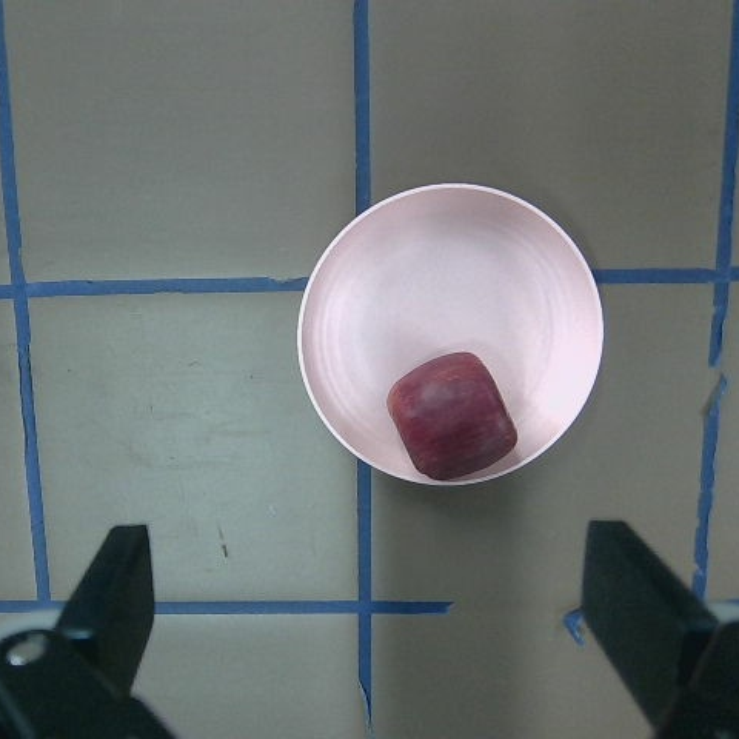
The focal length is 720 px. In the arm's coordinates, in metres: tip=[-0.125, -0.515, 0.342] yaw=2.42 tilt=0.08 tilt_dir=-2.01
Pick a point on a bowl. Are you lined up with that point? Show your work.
Bowl: at (450, 268)
Going straight down, the gripper lands at: (353, 357)
Gap right in the image ~ 0.065 m
Gap up in the image ~ 0.060 m
Image right, in the arm's axes = (cos(yaw), sin(yaw)) = (cos(2.42), sin(2.42)) = (-0.751, 0.661)
Image up, in the arm's axes = (-sin(yaw), cos(yaw)) = (-0.661, -0.751)
Move = gap right * image right + gap up * image up = 0.065 * (-0.751, 0.661) + 0.060 * (-0.661, -0.751) = (-0.088, -0.002) m
Target = tip + move = (-0.125, -0.515) + (-0.088, -0.002) = (-0.213, -0.517) m
Distance to move = sqrt((-0.088)**2 + (-0.002)**2) = 0.088 m
Lined up (within 0.02 m)? 0.088 >= 0.02, so no
